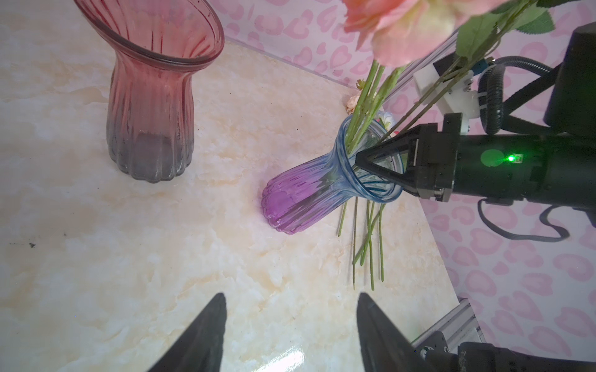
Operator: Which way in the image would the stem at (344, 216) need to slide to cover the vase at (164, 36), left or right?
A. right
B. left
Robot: B
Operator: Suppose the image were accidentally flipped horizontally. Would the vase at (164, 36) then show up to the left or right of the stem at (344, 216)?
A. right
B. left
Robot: A
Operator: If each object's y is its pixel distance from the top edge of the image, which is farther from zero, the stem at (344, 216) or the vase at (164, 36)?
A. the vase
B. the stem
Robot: B
